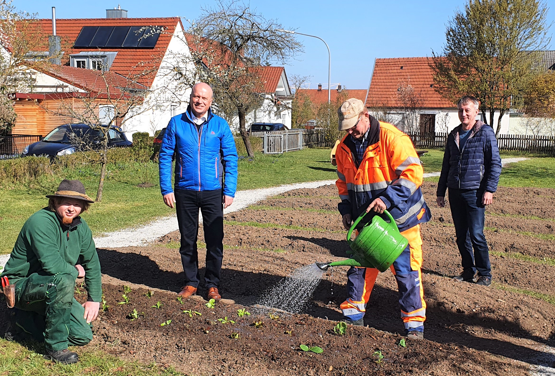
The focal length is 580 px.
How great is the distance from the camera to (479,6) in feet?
88.7

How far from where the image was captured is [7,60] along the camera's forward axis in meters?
23.4

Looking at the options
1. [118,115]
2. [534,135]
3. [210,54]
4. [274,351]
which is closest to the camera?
[274,351]

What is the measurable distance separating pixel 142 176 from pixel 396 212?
1253 centimetres

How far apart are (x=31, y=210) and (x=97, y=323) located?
7180mm

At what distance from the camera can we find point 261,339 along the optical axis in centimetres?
448

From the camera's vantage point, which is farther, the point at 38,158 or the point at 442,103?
the point at 442,103

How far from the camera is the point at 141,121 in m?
29.8

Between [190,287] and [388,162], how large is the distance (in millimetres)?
2402

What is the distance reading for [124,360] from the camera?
428cm

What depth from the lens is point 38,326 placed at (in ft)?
14.6

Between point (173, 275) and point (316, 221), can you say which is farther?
point (316, 221)

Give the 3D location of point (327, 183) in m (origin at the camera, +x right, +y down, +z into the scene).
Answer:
(1.42, -0.14, 16.53)

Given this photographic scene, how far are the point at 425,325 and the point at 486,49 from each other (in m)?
25.3

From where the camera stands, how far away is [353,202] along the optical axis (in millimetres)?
4697

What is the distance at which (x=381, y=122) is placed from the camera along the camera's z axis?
14.1ft

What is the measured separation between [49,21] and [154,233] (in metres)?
32.5

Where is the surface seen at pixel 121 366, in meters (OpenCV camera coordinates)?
(-1.04, 1.20, 4.16)

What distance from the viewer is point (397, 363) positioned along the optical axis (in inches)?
158

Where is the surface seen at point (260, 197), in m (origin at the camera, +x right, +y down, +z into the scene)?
(-0.36, 0.21, 13.35)

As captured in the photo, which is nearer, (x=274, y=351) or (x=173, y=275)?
(x=274, y=351)

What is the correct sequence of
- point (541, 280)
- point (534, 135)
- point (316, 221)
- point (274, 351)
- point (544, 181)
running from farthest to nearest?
point (534, 135) > point (544, 181) > point (316, 221) > point (541, 280) > point (274, 351)

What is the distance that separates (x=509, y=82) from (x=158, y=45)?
1894cm
